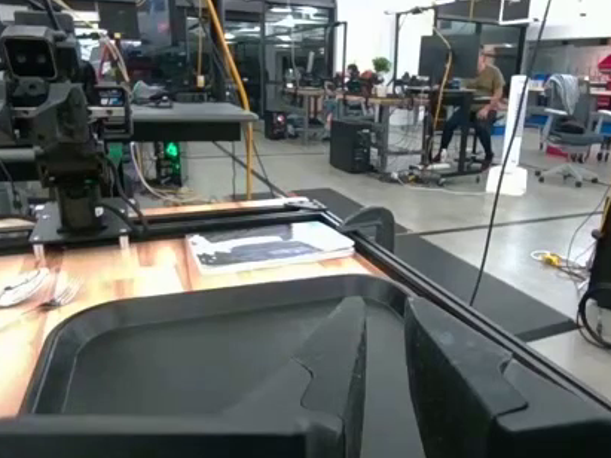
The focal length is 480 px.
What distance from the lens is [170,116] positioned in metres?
1.16

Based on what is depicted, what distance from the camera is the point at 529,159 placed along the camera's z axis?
5.23 metres

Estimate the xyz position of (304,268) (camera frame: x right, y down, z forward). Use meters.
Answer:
(-0.001, 0.053, 0.646)

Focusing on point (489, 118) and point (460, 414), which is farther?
point (489, 118)

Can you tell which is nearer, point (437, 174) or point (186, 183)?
point (186, 183)

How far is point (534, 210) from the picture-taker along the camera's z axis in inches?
152.33

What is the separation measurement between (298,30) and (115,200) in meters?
5.18

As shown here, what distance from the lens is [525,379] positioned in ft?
0.21

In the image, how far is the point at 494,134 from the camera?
5.04m

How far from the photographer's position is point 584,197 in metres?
4.32

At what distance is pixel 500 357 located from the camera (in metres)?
0.07

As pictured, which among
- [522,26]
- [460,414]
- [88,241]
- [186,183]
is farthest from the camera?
[522,26]

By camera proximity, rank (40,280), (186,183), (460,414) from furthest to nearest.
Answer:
(186,183) → (40,280) → (460,414)

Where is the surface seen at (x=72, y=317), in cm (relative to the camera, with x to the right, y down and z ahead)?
(-21.9, 8.4, 47.2)

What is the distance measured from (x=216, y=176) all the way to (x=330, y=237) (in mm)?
3715

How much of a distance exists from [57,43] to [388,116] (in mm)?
4688

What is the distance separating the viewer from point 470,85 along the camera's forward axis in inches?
180.41

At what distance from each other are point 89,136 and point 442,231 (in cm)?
304.5

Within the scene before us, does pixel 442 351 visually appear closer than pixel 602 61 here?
Yes

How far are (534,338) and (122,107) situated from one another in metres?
1.99

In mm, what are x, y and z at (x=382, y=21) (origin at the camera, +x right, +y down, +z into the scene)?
(886, -2356, 5416)

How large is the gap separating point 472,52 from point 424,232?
223.6 centimetres

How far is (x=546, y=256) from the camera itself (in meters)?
2.89
